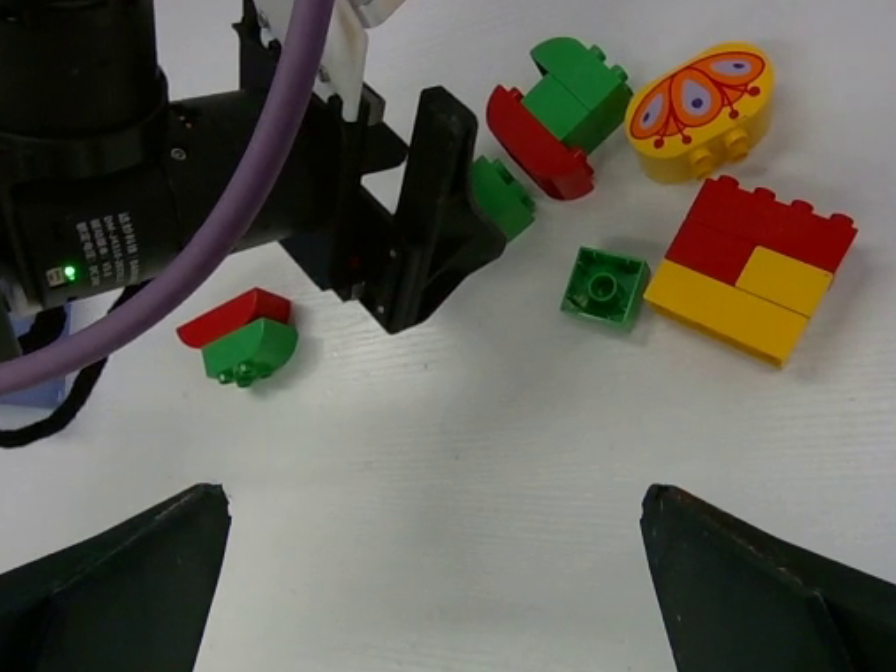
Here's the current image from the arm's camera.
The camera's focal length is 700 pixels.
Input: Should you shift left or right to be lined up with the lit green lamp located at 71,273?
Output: Left
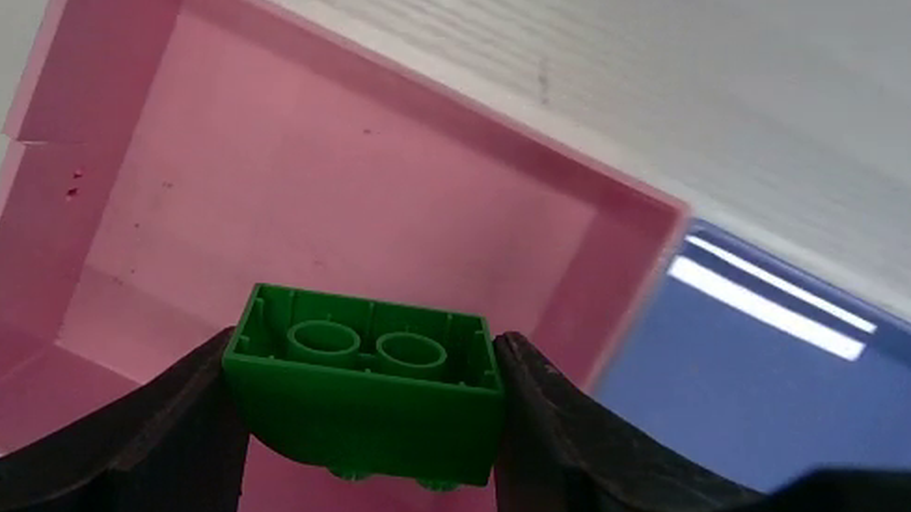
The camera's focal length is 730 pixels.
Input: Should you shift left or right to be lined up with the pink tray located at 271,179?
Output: Left
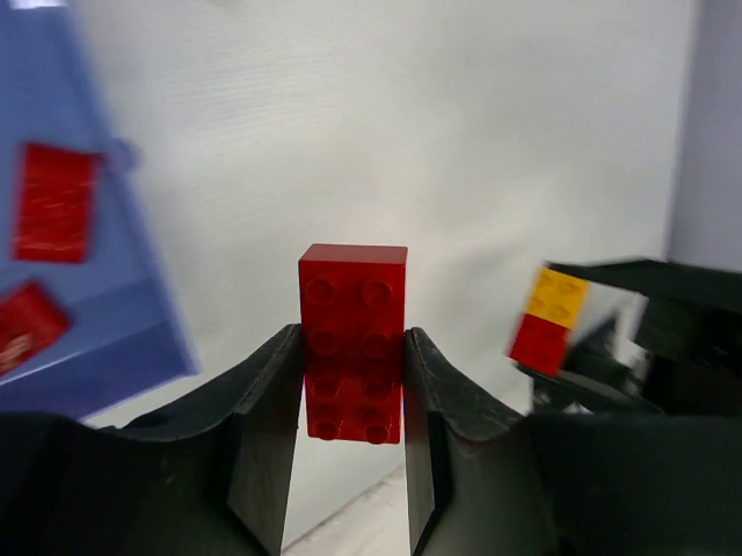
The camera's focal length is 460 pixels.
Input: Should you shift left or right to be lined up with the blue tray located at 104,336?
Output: Left
